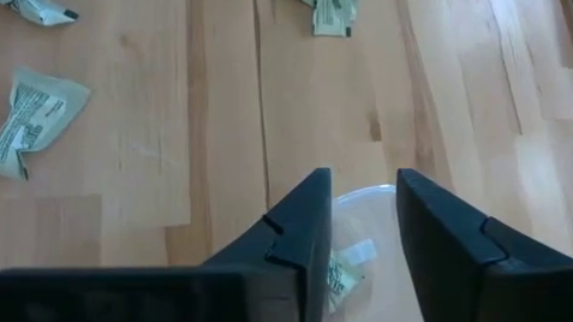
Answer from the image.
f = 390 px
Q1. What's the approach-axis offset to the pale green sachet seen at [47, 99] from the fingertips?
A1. About 9.6 cm, forward only.

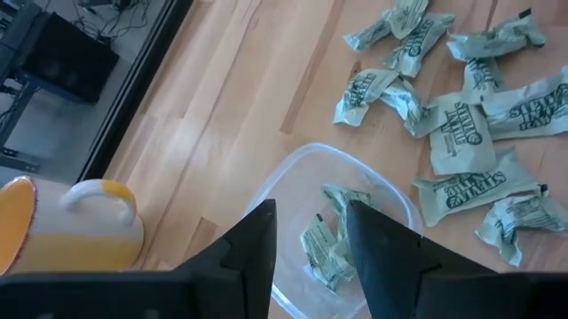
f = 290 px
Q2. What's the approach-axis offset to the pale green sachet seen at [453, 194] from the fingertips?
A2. About 5.6 cm, forward only.

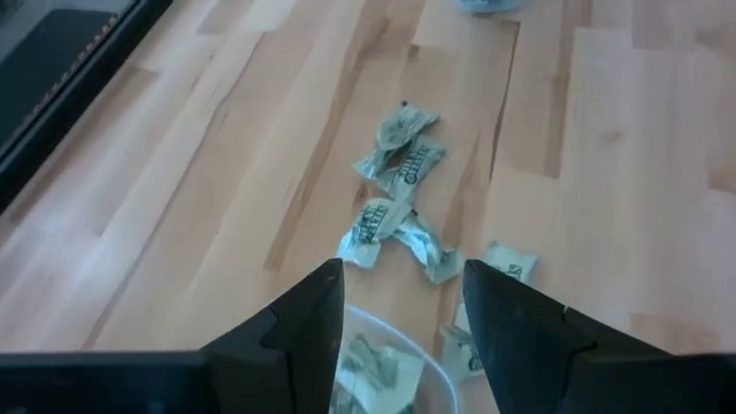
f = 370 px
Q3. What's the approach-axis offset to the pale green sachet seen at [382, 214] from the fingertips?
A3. About 12.4 cm, forward only.

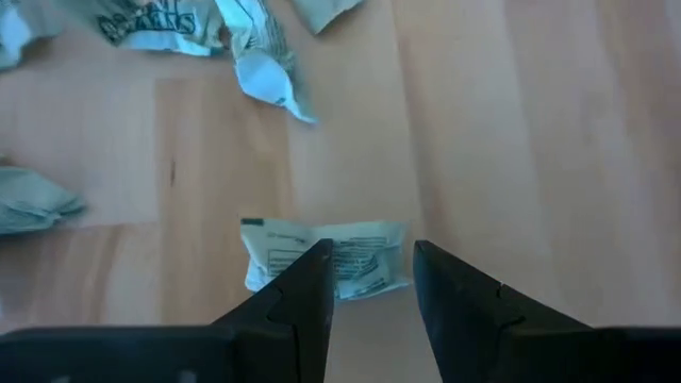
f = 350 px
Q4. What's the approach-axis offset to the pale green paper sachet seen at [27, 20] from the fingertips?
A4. About 2.0 cm, forward only.

